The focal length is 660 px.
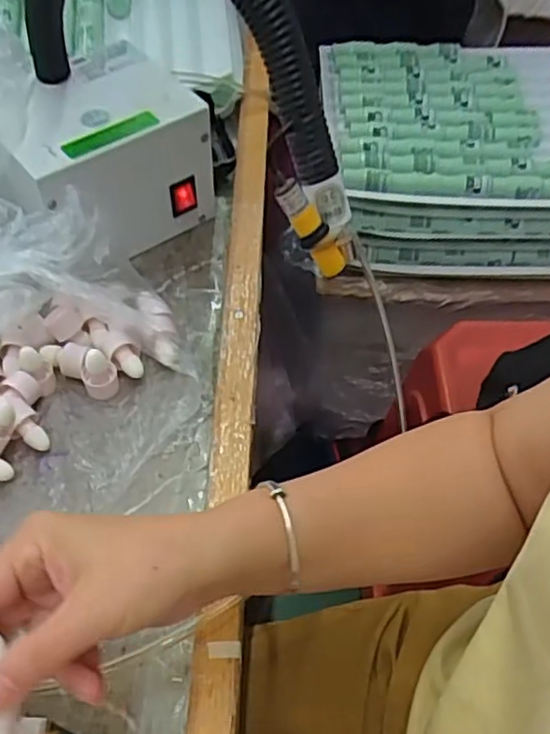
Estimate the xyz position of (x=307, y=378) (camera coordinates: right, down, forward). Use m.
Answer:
(0.048, 0.029, 1.040)

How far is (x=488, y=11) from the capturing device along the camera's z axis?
1.345 meters

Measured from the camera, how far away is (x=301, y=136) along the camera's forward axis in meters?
0.460

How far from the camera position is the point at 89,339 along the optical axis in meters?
0.541

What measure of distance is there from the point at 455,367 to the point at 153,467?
46.3cm

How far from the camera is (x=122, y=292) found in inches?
21.76

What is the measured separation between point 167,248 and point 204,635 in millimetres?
377

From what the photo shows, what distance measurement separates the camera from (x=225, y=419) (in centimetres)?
48.7

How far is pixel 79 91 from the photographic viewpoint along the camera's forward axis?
0.600 metres

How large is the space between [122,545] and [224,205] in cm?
45.9

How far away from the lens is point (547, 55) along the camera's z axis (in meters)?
1.021

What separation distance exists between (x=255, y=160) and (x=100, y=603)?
51.4cm

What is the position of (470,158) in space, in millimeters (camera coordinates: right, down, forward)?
(229, -230, 857)

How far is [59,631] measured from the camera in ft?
0.840

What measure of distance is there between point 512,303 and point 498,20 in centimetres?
70.0

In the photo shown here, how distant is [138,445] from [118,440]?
17mm

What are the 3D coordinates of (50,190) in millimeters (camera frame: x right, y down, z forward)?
(-169, -123, 532)

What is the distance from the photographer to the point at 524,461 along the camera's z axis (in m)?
0.353

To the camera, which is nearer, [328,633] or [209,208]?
[328,633]
